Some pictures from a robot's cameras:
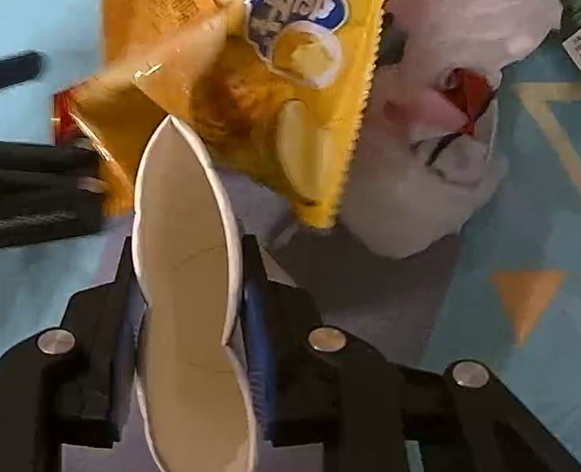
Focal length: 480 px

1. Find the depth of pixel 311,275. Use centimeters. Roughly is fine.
~21 centimeters.
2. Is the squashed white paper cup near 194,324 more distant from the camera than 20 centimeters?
No.
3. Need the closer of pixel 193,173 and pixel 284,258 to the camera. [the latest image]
Pixel 193,173.
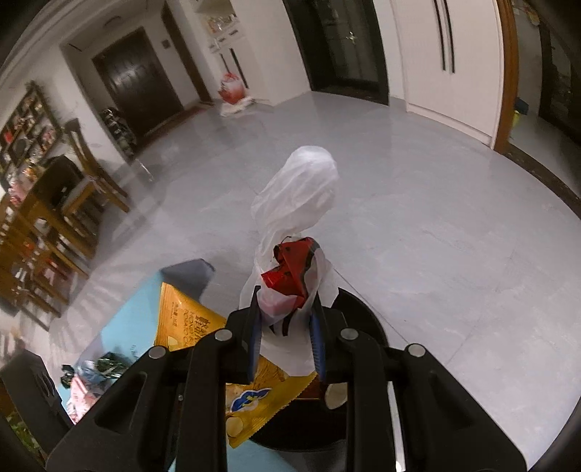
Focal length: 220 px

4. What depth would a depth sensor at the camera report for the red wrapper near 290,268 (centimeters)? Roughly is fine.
~11 centimeters.
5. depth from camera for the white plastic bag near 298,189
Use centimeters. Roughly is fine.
~11 centimeters.
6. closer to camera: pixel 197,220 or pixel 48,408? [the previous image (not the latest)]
Pixel 48,408.
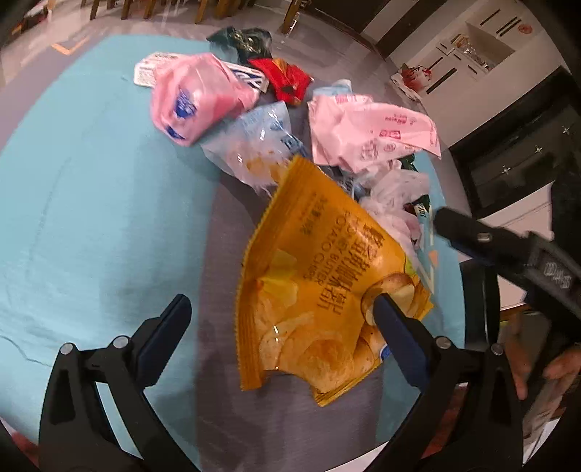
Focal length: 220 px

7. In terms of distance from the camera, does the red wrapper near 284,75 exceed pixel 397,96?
No.
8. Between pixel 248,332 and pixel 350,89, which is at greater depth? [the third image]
Pixel 350,89.
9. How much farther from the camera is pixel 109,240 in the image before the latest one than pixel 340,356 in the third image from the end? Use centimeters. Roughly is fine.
120 centimeters.
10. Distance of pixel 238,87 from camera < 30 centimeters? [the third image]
Yes.
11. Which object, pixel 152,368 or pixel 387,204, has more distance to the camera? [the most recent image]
Pixel 387,204.
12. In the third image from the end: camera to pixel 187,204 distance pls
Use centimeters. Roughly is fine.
~11 centimeters.
